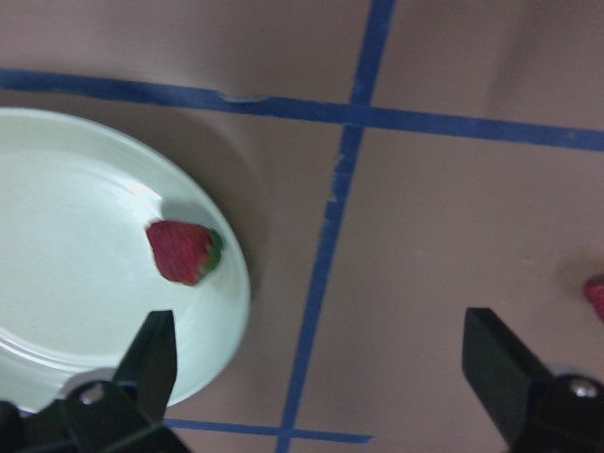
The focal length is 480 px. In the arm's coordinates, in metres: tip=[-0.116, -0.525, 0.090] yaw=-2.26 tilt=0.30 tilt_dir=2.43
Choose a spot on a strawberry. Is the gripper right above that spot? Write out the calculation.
Strawberry: pixel (185, 248)
Where the gripper would land: (311, 193)
Error right in the picture ≈ -0.059 m
Error up in the picture ≈ -0.014 m
Picture right, in the arm's axes = (cos(yaw), sin(yaw)) = (cos(-2.26), sin(-2.26)) = (-0.636, -0.772)
Picture up, in the arm's axes = (-sin(yaw), cos(yaw)) = (0.772, -0.636)
Move = error right × picture right + error up × picture up = -0.059 × (-0.636, -0.772) + (-0.014) × (0.772, -0.636) = (0.027, 0.054) m
Goal = tip + move = (-0.116, -0.525) + (0.027, 0.054) = (-0.089, -0.471) m
Distance to move = √(0.027² + 0.054²) = 0.060 m
Lined up (within 0.02 m)? 0.060 ≥ 0.02, so no
